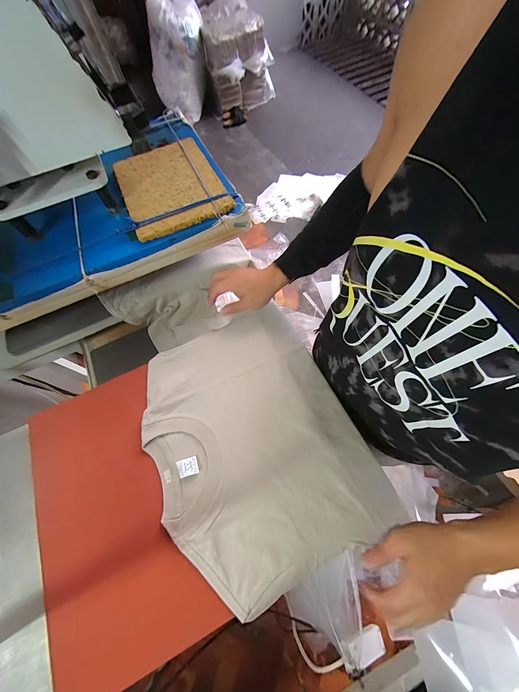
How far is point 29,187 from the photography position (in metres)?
0.40

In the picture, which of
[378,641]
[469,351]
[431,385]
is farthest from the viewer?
[378,641]

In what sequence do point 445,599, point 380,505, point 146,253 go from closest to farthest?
point 445,599 < point 380,505 < point 146,253

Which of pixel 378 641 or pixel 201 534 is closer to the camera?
pixel 201 534

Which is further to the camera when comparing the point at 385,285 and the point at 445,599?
the point at 445,599

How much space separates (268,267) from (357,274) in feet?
0.70

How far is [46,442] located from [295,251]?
541 millimetres

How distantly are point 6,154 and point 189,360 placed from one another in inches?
15.79

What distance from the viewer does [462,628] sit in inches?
14.03

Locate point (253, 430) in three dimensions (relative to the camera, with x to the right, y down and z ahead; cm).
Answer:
(-1.1, 14.1, 41.5)

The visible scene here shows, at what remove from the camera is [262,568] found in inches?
13.32

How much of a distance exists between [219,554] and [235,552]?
21 mm

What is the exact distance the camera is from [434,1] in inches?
6.72

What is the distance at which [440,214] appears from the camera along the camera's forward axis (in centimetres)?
17.8

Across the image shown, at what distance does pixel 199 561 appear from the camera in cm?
34.5

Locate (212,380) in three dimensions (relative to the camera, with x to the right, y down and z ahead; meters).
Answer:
(-0.085, 0.063, 0.448)

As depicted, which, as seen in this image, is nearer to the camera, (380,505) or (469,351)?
(469,351)

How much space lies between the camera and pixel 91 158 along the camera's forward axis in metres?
0.40

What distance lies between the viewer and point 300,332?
149.6 cm

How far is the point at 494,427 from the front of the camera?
0.660 feet

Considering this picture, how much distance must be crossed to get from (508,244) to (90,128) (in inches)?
20.64

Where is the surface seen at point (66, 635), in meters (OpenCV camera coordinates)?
(-0.252, 0.378, 0.324)

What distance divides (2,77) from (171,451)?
0.52m
